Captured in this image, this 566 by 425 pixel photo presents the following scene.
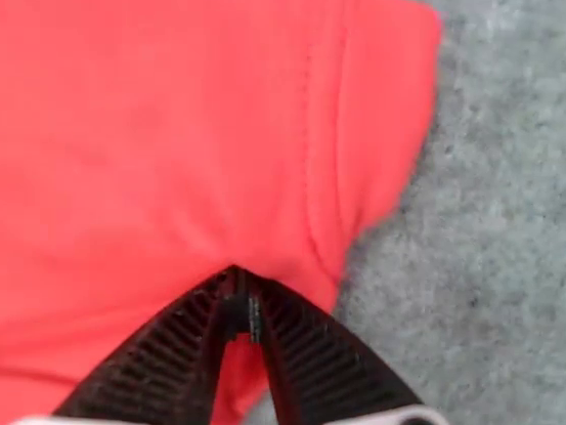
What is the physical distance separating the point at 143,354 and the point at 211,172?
0.149ft

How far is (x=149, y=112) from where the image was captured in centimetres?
11.1

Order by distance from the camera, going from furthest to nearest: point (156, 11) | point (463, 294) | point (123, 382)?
point (463, 294)
point (156, 11)
point (123, 382)

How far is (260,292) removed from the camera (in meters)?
0.117

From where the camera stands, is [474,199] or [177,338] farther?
[474,199]

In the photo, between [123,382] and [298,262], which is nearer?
[123,382]

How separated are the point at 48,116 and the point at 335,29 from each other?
7.1 centimetres

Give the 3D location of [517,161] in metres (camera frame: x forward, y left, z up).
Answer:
(0.124, -0.062, 0.013)

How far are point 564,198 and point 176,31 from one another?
109 millimetres

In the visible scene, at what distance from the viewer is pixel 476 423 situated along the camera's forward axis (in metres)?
0.141

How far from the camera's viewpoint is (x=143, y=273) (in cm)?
12.0

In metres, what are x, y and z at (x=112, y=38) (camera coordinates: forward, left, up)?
(0.108, 0.039, 0.040)

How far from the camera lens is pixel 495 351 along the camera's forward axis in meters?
0.136

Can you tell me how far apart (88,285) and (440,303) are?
0.312 ft

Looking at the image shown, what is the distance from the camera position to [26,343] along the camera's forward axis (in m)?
0.121

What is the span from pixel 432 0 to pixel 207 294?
90 millimetres

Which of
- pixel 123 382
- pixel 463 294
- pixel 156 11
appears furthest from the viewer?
pixel 463 294

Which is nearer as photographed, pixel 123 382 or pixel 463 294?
pixel 123 382

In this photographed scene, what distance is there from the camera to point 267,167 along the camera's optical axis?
0.381 feet

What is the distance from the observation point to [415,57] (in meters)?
0.112

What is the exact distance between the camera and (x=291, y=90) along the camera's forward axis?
113 mm

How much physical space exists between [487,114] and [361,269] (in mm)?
52

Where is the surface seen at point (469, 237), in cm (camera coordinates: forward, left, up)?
(12.7, -5.1, -0.7)
